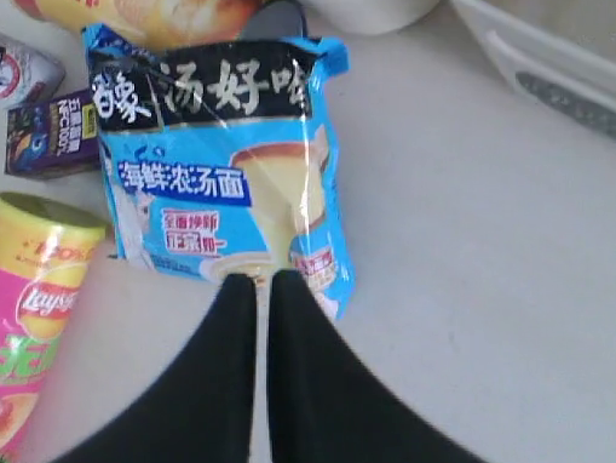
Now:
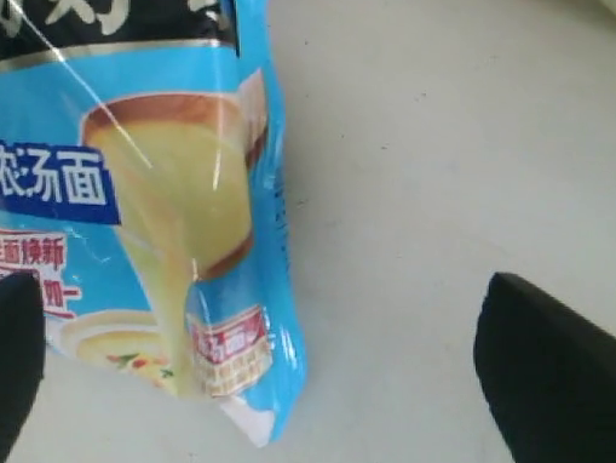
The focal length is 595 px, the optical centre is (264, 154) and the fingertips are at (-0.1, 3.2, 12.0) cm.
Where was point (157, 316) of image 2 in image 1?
[272, 254]
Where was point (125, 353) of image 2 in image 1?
[251, 275]
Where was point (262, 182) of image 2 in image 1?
[326, 182]
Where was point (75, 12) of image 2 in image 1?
[230, 103]
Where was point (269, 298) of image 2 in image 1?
[333, 243]
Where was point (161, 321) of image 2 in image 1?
[274, 257]
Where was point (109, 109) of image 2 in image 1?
[250, 151]
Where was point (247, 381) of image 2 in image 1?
[324, 284]
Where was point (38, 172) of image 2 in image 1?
[202, 180]
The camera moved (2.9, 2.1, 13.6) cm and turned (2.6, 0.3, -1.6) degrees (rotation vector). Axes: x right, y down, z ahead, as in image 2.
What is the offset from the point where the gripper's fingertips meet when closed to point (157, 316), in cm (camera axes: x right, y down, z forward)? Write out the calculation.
Same point in image 1: (272, 254)
Lens distortion: small
Corrected for the turn = (272, 254) rotated by (-2.6, -0.3, 1.6) degrees = (266, 282)
Disparity in x = 266 - 157 = 109 px
Pixels from centre = 266 - 264 = 2 px
Depth = (focal length * move right - pixels from centre * move ahead) / disparity = (595 * 2.9 - 2 * 13.6) / 109 = (1725.5 - 27.2) / 109 = 1698.3 / 109 = 15.6 cm
Right of the camera = (x - centre x) * depth / focal length = (157 - 264) * 15.6 / 595 = -2.8 cm
Down from the camera = (y - centre y) * depth / focal length = (316 - 154) * 15.6 / 595 = 4.2 cm
From the fingertips = (right, down, depth) - fingertips = (-2.8, 4.2, 15.6) - (-0.1, 3.2, 12.0) = (-2.7, 1.0, 3.6) cm
Between the fingers? no
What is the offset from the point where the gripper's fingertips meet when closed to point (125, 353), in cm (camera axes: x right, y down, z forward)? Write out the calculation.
Same point in image 1: (251, 275)
Lens distortion: small
Corrected for the turn = (251, 275) rotated by (-2.6, -0.3, 1.6) degrees = (244, 303)
Disparity in x = 244 - 125 = 119 px
Pixels from centre = 244 - 264 = -20 px
Depth = (focal length * move right - pixels from centre * move ahead) / disparity = (595 * 2.9 - (-20) * 13.6) / 119 = (1725.5 - (-272)) / 119 = 1997.5 / 119 = 16.8 cm
Right of the camera = (x - centre x) * depth / focal length = (125 - 264) * 16.8 / 595 = -3.9 cm
Down from the camera = (y - centre y) * depth / focal length = (353 - 154) * 16.8 / 595 = 5.6 cm
From the fingertips = (right, down, depth) - fingertips = (-3.9, 5.6, 16.8) - (-0.1, 3.2, 12.0) = (-3.8, 2.4, 4.8) cm
Between the fingers? no
